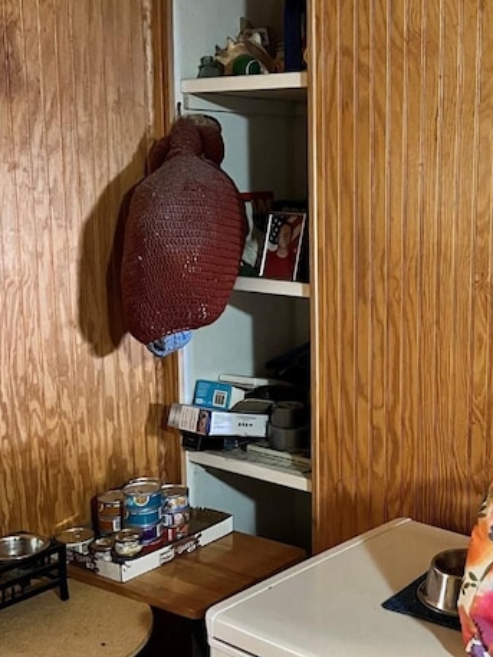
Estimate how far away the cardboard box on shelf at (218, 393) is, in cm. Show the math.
Edges: (193, 390), (244, 398)
True span ≈ 11.9 cm
Span in the image = √((244 - 193)² + (398 - 390)²) = 52 px
Focal length ≈ 980 px
Distance = focal length × true span / span in the image = 980 × 11.9 / 52 = 224.3 cm
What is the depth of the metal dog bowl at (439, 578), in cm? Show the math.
Edges: (453, 548), (442, 614)
True span ≈ 10.3 cm
Span in the image = √((453 - 442)² + (614 - 548)²) = 67 px
Distance = focal length × true span / span in the image = 980 × 10.3 / 67 = 150.7 cm
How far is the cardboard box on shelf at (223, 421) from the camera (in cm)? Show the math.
Edges: (167, 417), (267, 430)
True span ≈ 22.4 cm
Span in the image = √((267 - 167)² + (430 - 417)²) = 101 px
Distance = focal length × true span / span in the image = 980 × 22.4 / 101 = 217.3 cm
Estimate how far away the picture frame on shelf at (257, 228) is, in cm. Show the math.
Edges: (257, 191), (256, 275)
True span ≈ 19.3 cm
Span in the image = √((257 - 256)² + (275 - 191)²) = 84 px
Distance = focal length × true span / span in the image = 980 × 19.3 / 84 = 225.2 cm
